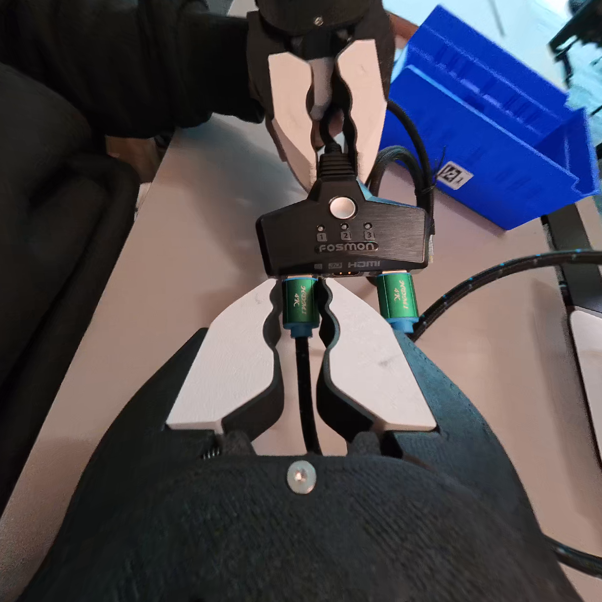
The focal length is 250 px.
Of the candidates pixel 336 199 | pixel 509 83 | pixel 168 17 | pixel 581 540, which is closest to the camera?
pixel 336 199

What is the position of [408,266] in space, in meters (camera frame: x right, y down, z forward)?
(0.058, -0.019, 0.137)

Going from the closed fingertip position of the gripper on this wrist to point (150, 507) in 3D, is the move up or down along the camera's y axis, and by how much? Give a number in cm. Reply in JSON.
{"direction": "down", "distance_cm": 4.5}

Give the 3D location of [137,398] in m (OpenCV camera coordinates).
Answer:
(-0.045, 0.027, 0.069)

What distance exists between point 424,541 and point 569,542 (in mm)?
393

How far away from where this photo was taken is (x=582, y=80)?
9.768ft

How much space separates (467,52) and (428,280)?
37.8 centimetres

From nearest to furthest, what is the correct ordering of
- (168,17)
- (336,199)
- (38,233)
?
(336,199), (38,233), (168,17)

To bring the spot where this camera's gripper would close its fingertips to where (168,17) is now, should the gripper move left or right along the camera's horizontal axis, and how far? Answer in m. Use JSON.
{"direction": "left", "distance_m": 0.107}

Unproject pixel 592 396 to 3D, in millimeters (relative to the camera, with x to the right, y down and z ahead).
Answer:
(380, 125, 330)

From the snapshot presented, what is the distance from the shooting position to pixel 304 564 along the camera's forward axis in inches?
1.56

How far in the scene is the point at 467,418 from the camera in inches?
2.54

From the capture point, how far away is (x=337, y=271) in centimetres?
13.6

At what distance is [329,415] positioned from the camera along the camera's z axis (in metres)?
0.075

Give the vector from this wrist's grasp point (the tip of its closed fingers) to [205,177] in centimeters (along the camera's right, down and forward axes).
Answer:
(-10.5, -12.8, 13.4)

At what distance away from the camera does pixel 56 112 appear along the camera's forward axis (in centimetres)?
19.6

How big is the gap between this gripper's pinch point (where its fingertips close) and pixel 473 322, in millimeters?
282

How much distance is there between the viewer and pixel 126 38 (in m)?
0.213

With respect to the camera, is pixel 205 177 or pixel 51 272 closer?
pixel 51 272

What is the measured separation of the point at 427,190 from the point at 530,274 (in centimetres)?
31.3

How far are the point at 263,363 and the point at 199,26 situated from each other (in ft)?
0.950

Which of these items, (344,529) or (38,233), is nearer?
(344,529)

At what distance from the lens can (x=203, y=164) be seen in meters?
0.284

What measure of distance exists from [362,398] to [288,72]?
0.197 meters

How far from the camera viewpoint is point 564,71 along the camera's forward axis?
2668 millimetres

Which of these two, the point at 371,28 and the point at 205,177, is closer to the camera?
the point at 371,28

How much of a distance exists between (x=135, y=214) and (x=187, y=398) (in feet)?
0.834
